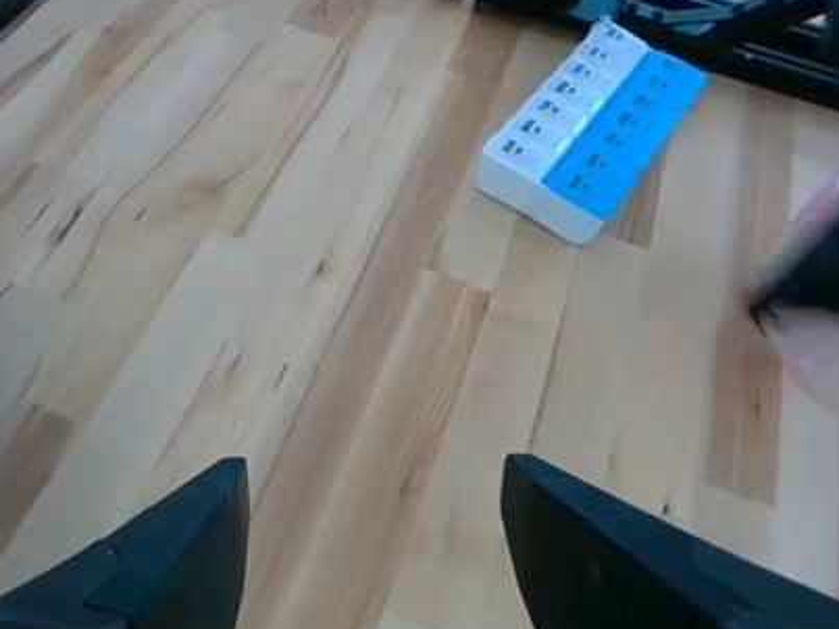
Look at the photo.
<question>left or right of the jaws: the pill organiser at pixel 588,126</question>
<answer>right</answer>
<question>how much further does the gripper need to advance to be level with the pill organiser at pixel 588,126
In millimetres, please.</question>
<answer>389</answer>
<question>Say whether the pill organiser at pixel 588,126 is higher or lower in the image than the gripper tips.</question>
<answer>higher</answer>
